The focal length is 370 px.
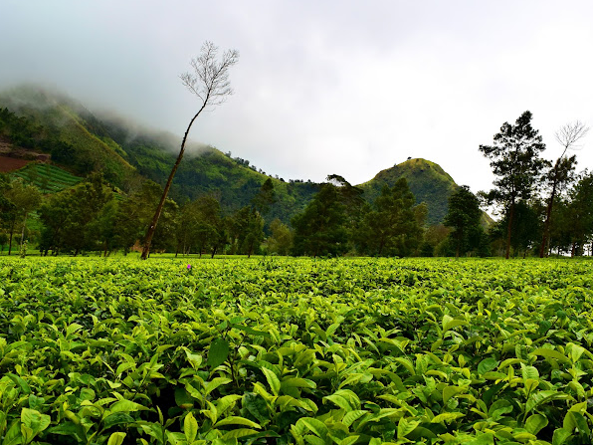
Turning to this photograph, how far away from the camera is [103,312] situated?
3.64 m

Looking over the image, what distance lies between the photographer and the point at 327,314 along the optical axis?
119 inches

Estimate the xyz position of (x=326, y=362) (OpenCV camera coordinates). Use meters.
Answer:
(0.17, 0.78, 2.06)

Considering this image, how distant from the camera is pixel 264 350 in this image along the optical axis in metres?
2.16

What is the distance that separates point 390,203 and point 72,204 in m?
38.0

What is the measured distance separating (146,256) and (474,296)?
16384 millimetres

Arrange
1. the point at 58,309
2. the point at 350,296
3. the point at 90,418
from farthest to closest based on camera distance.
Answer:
1. the point at 350,296
2. the point at 58,309
3. the point at 90,418

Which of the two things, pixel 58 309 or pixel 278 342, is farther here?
pixel 58 309

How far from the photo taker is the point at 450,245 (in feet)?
186

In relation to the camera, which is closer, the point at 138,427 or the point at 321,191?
the point at 138,427

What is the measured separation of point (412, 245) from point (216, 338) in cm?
4352

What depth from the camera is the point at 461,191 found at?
40903 mm

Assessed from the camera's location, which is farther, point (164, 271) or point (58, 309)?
point (164, 271)

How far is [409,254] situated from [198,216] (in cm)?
3104

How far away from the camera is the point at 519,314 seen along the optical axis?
352 cm

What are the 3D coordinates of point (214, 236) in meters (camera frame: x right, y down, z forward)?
(-10.00, 1.70, 44.62)

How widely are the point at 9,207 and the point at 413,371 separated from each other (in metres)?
48.7

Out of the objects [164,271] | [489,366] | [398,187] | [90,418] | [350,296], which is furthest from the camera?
[398,187]

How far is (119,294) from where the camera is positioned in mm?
4240

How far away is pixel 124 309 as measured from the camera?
12.3 feet

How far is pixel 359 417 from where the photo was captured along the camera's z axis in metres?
1.73

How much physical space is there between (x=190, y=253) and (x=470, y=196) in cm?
4220

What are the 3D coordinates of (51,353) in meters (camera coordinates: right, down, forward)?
(-1.59, 0.85, 2.34)
